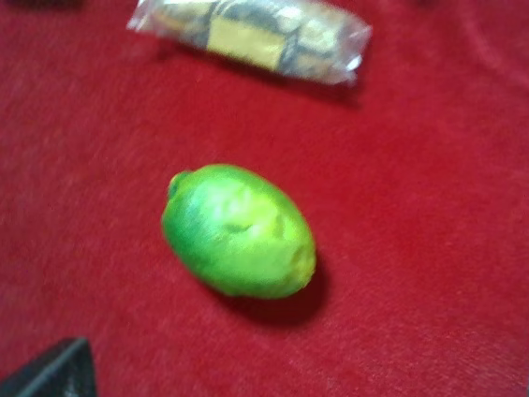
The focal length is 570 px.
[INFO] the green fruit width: 60 millimetres.
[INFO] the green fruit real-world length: 89 millimetres.
